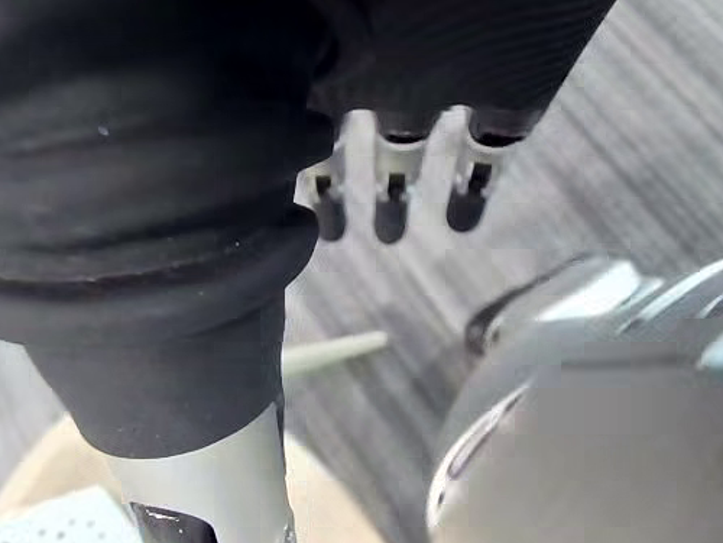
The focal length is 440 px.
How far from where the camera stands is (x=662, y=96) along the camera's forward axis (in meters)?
0.51

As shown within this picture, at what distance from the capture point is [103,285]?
5.2cm

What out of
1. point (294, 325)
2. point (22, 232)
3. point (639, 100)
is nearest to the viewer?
point (22, 232)

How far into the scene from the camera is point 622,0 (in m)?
0.54

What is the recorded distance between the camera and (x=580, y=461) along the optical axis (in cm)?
16.5

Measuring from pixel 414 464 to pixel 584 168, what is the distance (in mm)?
465

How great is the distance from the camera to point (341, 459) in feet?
2.20

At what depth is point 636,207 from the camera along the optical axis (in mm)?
515

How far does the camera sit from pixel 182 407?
6.3cm

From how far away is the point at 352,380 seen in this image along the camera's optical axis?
66.9 cm

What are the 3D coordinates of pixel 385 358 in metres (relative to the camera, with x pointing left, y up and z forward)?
(-0.035, -0.130, 0.647)

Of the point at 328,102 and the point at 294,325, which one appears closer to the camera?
the point at 328,102

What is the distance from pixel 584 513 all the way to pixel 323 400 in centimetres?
57.1

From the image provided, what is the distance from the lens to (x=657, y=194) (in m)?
0.51

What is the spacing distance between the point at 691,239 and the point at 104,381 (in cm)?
60.4

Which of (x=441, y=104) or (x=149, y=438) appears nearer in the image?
(x=149, y=438)

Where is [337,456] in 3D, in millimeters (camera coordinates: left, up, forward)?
(37, -288, 673)

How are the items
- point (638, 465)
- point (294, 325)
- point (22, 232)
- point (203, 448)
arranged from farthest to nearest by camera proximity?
point (294, 325)
point (638, 465)
point (203, 448)
point (22, 232)

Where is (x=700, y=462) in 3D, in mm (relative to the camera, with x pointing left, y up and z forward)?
(-114, -64, 139)

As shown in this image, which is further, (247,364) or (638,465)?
(638,465)

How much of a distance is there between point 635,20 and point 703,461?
1.908ft

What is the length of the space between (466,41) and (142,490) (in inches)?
3.49

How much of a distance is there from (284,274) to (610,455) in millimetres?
159
